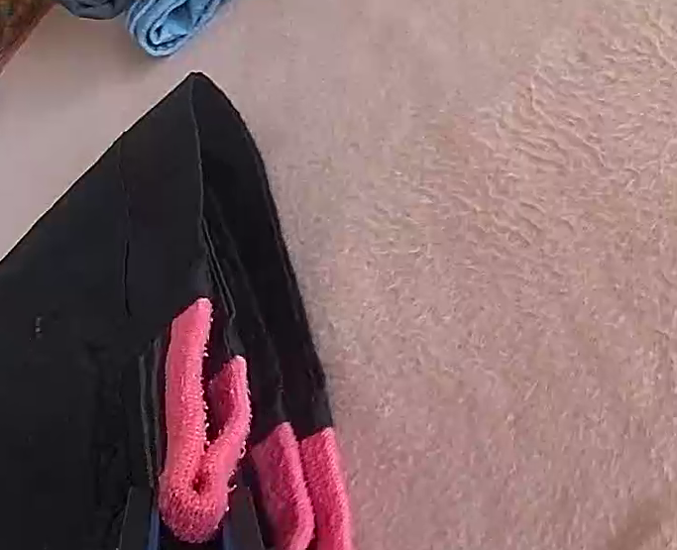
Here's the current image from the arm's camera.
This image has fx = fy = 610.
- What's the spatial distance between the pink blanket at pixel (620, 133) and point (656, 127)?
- 0.011 meters
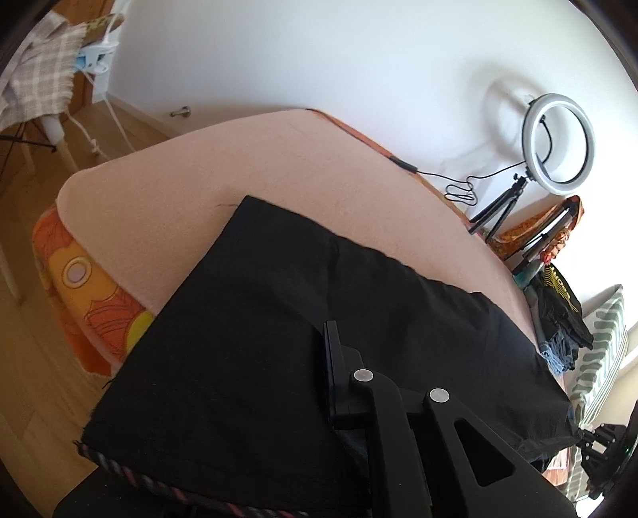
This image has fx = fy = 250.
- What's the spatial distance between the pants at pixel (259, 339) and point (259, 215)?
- 0.105 meters
